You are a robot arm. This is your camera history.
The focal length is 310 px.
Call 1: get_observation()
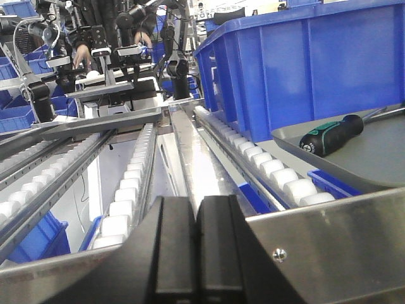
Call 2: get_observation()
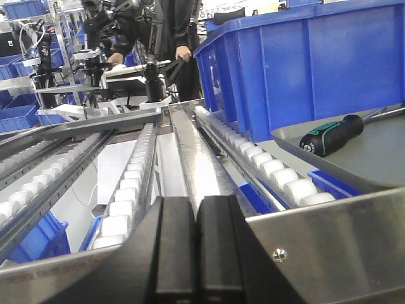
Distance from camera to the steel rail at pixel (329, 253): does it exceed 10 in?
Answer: no
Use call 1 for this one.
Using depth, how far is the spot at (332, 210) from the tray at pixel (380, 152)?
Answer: approx. 7.1 in
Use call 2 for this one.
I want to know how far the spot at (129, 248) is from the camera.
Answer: approx. 3.2 in
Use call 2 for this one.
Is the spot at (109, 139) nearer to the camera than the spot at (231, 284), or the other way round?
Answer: the spot at (231, 284)
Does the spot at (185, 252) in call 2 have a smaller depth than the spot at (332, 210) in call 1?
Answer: yes
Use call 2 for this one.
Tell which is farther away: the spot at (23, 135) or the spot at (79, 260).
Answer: the spot at (23, 135)
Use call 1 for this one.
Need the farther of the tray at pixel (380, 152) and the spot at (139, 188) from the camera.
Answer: the spot at (139, 188)
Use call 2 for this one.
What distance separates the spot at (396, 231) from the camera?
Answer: approx. 7.5 in
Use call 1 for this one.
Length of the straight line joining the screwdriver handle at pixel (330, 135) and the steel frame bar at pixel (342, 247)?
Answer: approx. 6.6 in
